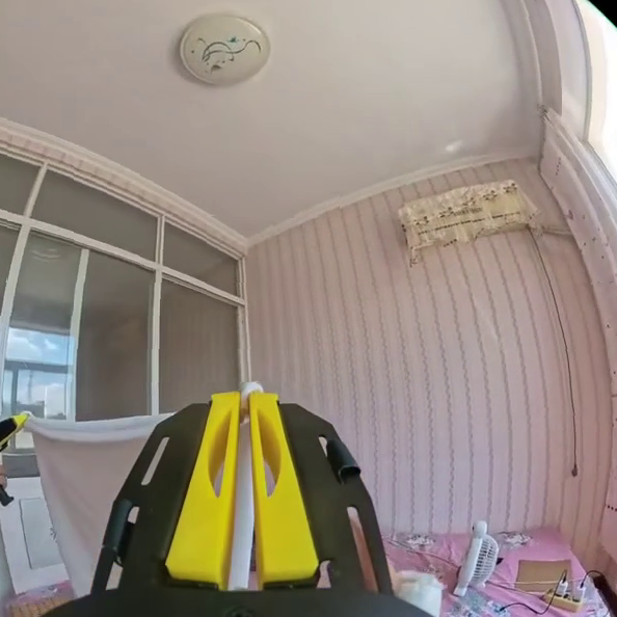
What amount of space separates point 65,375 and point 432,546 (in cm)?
215.1

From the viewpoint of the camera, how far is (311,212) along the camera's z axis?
258.4 centimetres

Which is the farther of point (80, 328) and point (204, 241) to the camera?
point (204, 241)

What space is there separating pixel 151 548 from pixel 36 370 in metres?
1.654

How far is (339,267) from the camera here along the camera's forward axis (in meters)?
2.314

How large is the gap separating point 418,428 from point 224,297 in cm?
181.5

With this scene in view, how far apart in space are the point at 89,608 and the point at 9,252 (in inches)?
73.43

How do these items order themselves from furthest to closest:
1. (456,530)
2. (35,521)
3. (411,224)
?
(411,224), (456,530), (35,521)

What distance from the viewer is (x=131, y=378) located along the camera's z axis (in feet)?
5.031

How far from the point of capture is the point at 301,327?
2.336 metres

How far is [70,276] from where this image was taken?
1362 millimetres

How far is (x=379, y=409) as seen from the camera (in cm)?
186.3

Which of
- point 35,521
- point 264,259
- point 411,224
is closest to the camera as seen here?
point 35,521

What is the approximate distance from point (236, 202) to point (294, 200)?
0.478 m

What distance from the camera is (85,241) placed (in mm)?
1491

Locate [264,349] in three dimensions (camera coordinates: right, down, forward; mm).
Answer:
(-371, 340, 2452)

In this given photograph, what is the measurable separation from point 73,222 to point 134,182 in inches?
23.48

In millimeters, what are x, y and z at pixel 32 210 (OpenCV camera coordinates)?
(-1526, -725, 1218)

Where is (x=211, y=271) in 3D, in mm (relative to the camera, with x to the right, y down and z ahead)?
(-820, -344, 2472)

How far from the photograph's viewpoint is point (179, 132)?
166.2 cm

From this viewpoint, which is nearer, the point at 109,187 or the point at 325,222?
the point at 109,187

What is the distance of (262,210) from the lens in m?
2.550
